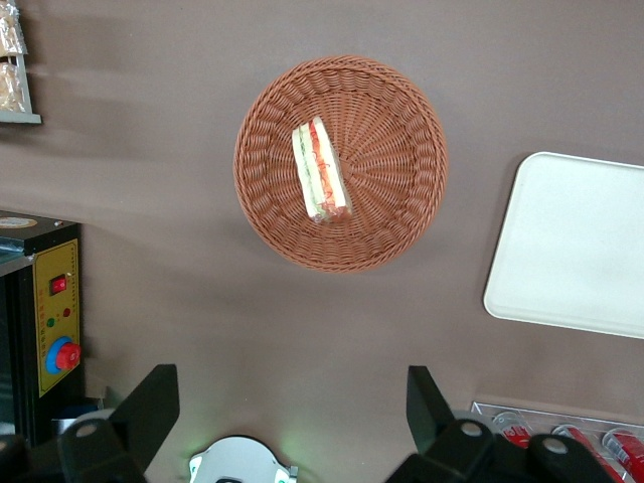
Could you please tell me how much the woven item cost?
I'm sorry, but the price can't be told from a photo.
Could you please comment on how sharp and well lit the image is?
Fairly sharp, with soft indoor light and gentle shadows.
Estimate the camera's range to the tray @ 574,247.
60.2 cm
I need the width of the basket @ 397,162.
29.1 cm
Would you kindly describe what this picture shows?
A robot's gripper is above a grey surface with a wrapped sandwich in a round wicker basket, a white tray to the right, a black and yellow machine with red buttons to the left, and some red cans in a clear holder near the bottom right.
